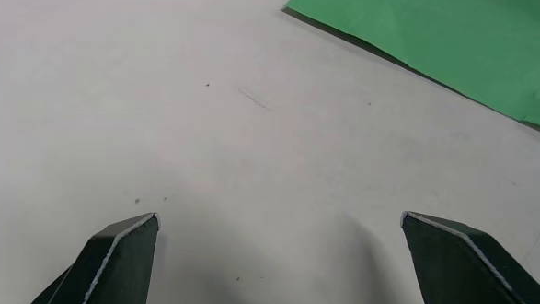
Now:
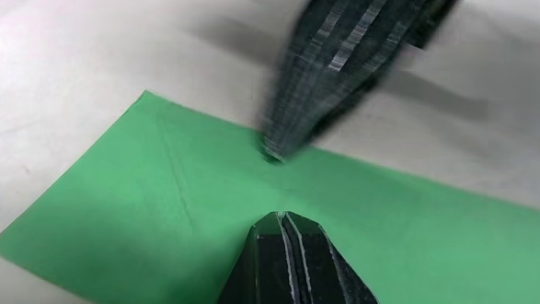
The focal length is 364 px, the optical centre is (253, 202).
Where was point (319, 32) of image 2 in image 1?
out of view
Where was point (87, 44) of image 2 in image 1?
out of view
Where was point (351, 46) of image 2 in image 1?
out of view
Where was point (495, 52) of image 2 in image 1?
out of view
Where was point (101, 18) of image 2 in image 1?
out of view
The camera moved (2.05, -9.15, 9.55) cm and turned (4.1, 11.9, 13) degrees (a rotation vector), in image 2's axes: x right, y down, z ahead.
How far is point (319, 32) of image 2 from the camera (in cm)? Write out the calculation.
Match in image 1: out of view, so can't triangulate
Depth ~ 10.7 cm
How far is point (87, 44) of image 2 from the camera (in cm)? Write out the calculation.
Match in image 1: out of view, so can't triangulate
Depth ~ 15.0 cm
